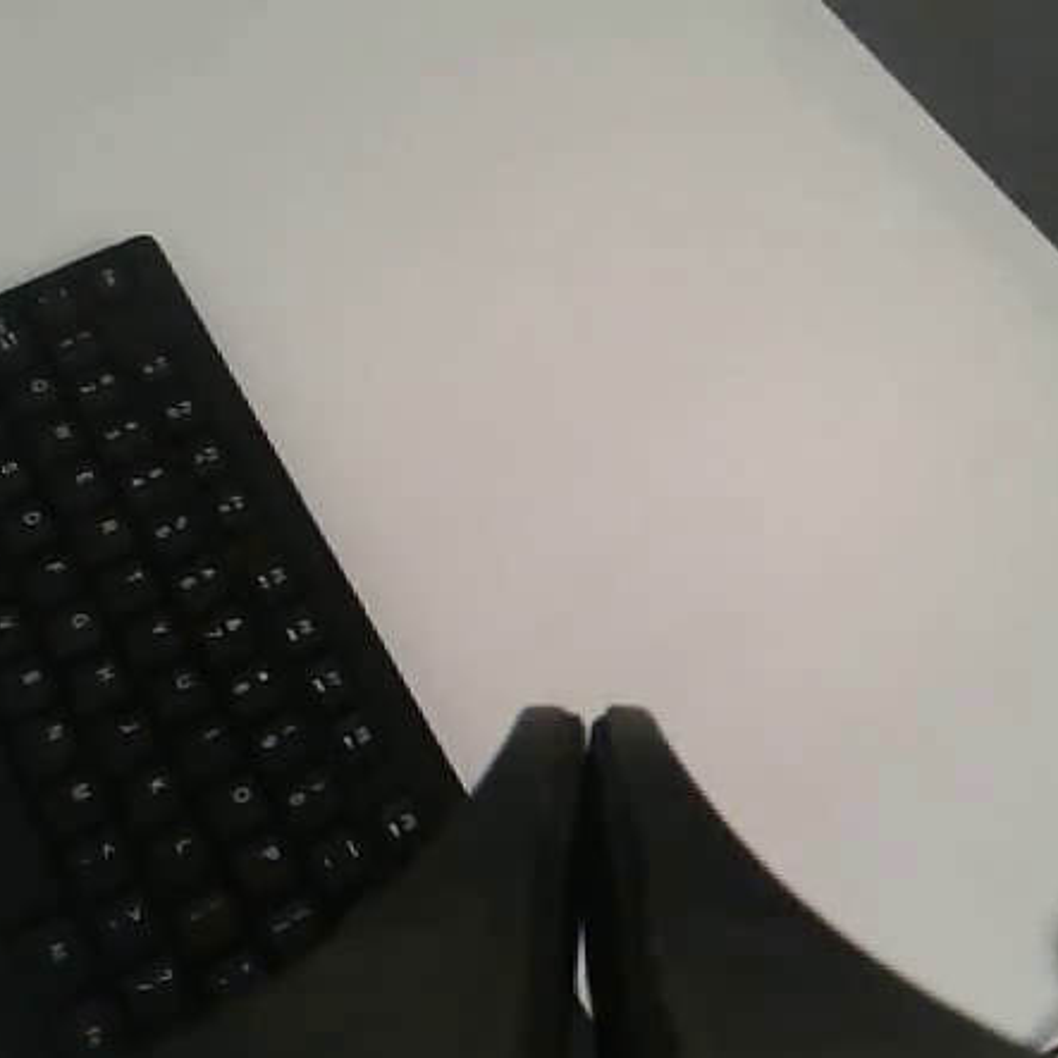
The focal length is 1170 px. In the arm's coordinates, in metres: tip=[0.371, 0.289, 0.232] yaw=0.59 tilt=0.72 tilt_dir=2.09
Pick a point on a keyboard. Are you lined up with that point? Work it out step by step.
Keyboard: at (146, 751)
Where the gripper would land, going straight down: (504, 932)
Gap right in the image ≈ -0.105 m
Gap up in the image ≈ 0.048 m
Image right, in the arm's axes = (cos(yaw), sin(yaw)) = (cos(0.59), sin(0.59)) = (0.831, 0.556)
Image up, in the arm's axes = (-sin(yaw), cos(yaw)) = (-0.556, 0.831)
Move = gap right · image right + gap up · image up = -0.105 · (0.831, 0.556) + 0.048 · (-0.556, 0.831) = (-0.114, -0.018) m
New position = tip + move = (0.371, 0.289) + (-0.114, -0.018) = (0.257, 0.271) m
Distance to move = √((-0.114)² + (-0.018)²) = 0.115 m
Lined up (within 0.02 m)? 0.115 ≥ 0.02, so no
